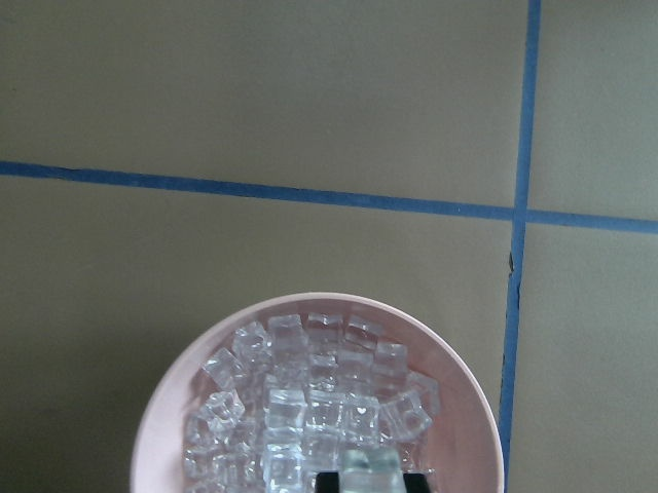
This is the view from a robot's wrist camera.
Input: Looking at the picture, what's the actual width of the ice at pixel <286, 411>?
Output: 2.3 cm
